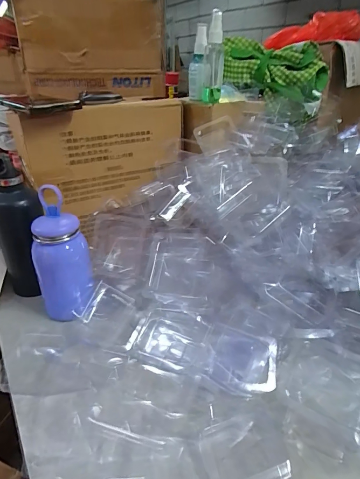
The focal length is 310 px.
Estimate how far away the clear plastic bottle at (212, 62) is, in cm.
54.3
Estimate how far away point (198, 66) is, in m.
0.564
